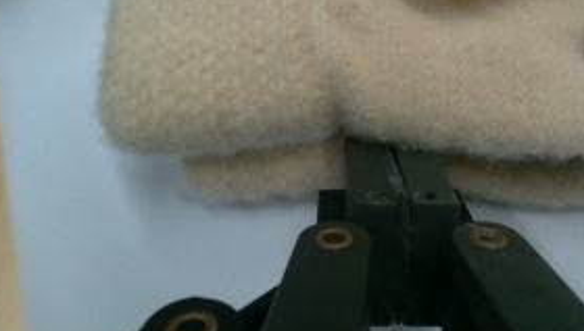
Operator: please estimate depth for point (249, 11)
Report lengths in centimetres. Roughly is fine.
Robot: Around 11 centimetres
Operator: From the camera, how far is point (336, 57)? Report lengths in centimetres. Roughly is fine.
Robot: Around 9 centimetres
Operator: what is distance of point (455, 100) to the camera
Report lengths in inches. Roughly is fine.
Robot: Around 3 inches
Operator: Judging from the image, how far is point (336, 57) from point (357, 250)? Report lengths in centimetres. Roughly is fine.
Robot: Around 4 centimetres
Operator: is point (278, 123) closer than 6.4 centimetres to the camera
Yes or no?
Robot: No
